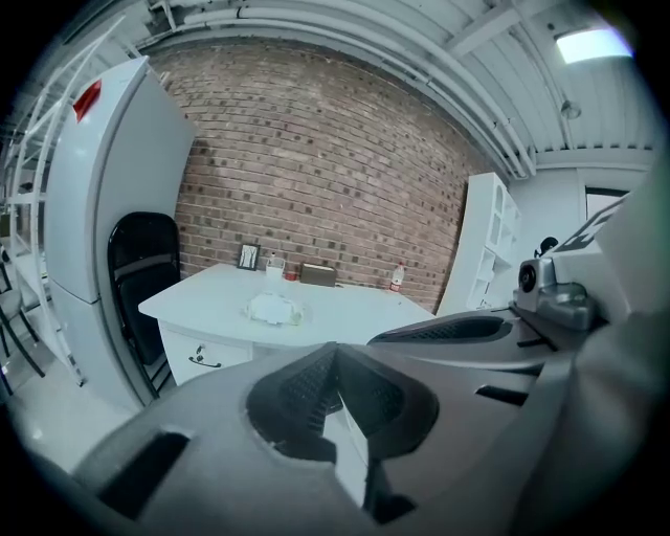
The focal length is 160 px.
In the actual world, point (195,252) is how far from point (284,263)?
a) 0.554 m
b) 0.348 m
a

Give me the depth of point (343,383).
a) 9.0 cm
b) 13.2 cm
a

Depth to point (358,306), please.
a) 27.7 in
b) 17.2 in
a

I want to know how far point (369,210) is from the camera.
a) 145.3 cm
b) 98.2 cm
b

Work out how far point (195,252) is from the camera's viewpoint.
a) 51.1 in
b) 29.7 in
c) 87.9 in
b

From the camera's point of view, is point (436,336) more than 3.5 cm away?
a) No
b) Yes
b

